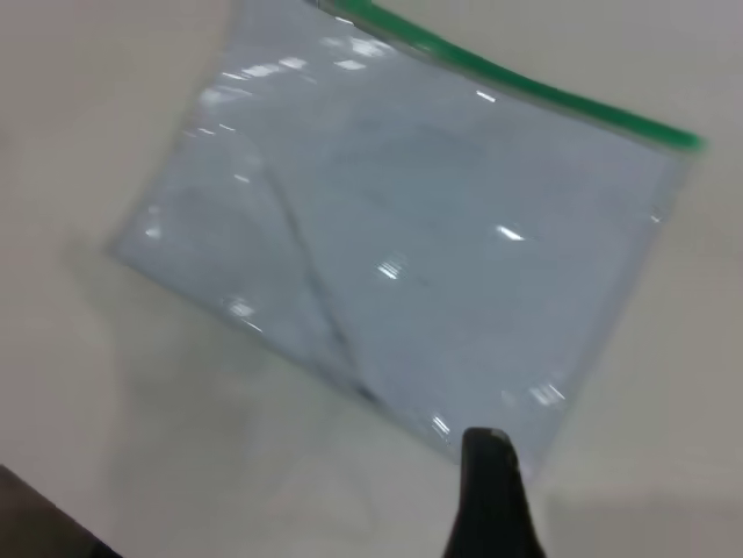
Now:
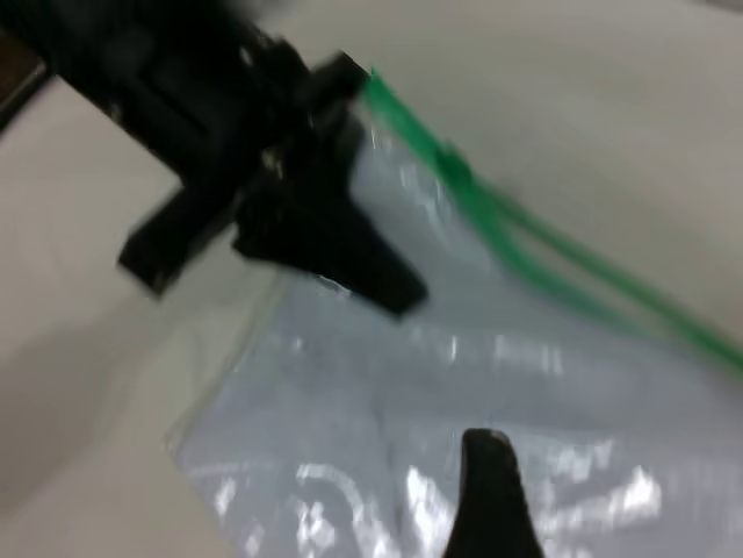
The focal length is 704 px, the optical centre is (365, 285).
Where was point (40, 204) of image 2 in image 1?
out of view
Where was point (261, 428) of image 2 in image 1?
[143, 192]
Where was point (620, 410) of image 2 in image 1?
[407, 117]
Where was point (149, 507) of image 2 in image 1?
[60, 270]
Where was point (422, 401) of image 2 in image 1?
[268, 143]
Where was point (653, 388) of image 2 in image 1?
[426, 98]
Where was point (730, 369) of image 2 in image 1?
[473, 75]
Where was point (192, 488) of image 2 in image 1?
[94, 248]
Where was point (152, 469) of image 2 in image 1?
[55, 243]
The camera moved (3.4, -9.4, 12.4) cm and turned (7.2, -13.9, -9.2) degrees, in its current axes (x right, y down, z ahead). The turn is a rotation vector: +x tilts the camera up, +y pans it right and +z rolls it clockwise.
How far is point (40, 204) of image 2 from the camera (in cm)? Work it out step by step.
Same point in image 1: out of view, so can't triangulate
Estimated depth ≈ 55.6 cm
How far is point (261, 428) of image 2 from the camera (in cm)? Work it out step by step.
Same point in image 1: (143, 192)
Lens distortion: small
Corrected for the turn = (143, 192) rotated by (-7.2, 13.9, 9.2) degrees = (331, 264)
Disparity in y = 264 − 428 = -164 px
Pixels from centre = 264 − 285 = -21 px
Depth = (focal length × move down − pixels from centre × move ahead) ÷ disparity = (704 × (-9.4) − (-21) × 12.4) ÷ (-164) = (-6617.6 − (-260.4)) ÷ (-164) = -6357.2 ÷ (-164) = 38.8 cm
